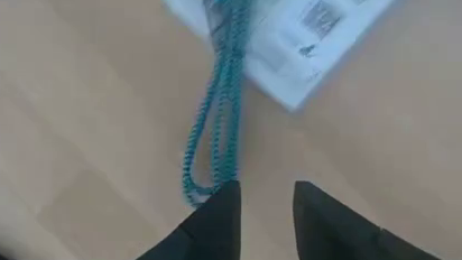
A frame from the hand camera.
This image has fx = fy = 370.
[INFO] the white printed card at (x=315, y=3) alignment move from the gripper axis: 2.6 centimeters to the right, then 5.4 centimeters up
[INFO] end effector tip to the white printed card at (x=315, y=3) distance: 9.4 centimeters
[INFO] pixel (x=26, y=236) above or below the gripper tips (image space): below
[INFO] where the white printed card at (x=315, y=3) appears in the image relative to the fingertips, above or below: above
